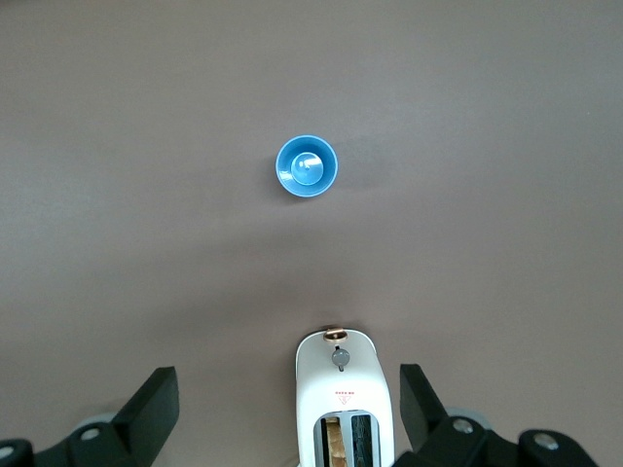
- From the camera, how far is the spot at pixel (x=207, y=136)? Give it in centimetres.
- Somewhere near 60.3 cm.
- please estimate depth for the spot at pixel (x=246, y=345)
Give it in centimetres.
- About 65.3 cm.
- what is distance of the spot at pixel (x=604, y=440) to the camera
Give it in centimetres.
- The camera is 67.7 cm from the spot at pixel (x=604, y=440).
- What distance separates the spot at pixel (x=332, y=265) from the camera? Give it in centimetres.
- Depth: 63.2 cm.
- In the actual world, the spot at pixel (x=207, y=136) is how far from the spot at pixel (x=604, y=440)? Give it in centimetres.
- Close to 87.8 cm.
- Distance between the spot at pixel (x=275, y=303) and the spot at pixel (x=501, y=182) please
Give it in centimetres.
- About 42.3 cm.
